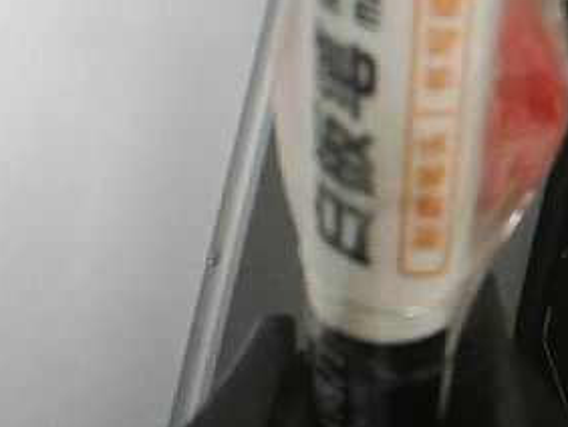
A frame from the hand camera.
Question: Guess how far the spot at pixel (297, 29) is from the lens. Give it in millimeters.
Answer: 83 mm

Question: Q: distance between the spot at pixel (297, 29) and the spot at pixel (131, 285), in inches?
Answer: 11.5 in

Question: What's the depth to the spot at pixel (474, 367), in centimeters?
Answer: 10.3 cm

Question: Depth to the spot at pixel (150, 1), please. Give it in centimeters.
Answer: 34.3 cm

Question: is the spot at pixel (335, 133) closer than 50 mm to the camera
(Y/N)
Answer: N

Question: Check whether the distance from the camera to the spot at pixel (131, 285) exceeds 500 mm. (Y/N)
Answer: N

